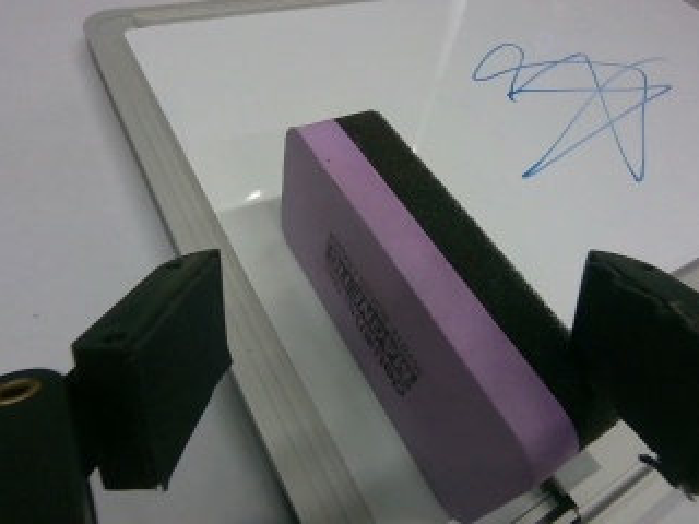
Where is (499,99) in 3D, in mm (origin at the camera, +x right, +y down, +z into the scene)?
(80, -87, 253)

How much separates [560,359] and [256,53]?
0.727 feet

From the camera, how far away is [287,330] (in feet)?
0.506

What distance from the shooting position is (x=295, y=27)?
0.267m

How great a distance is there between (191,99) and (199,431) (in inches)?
5.92

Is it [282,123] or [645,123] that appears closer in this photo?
[282,123]

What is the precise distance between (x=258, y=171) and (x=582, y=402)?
0.151 meters

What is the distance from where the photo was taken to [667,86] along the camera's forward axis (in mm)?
290

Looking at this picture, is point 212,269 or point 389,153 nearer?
point 212,269

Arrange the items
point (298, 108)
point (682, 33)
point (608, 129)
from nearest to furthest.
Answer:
point (298, 108), point (608, 129), point (682, 33)

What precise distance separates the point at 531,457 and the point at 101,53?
0.809 ft

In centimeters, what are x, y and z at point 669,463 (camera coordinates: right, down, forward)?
(4.8, 3.0, 7.0)

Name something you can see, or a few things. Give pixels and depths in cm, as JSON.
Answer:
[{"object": "eraser", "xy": [429, 317], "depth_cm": 10.6}]

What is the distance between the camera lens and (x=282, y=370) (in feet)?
0.462

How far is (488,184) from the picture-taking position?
0.211 meters

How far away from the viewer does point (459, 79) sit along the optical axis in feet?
0.850

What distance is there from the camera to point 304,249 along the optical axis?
0.514 ft

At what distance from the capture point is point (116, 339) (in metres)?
0.067
